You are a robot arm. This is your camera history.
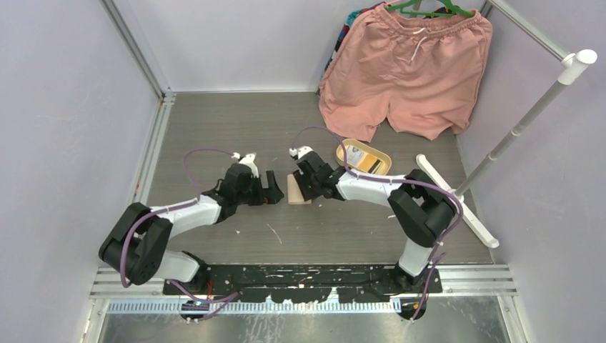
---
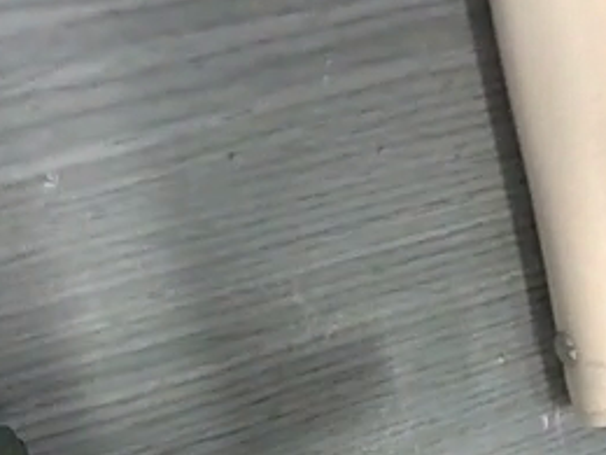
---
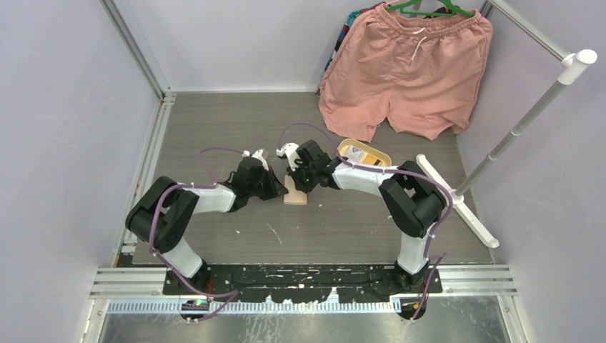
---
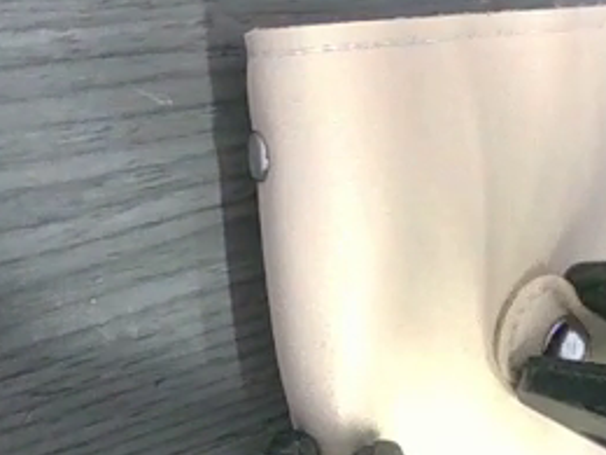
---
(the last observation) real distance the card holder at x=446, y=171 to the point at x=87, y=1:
5.4 cm
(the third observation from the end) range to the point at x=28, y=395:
15.3 cm
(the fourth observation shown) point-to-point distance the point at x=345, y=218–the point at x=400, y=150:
1.3 cm
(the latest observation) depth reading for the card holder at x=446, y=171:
14.6 cm
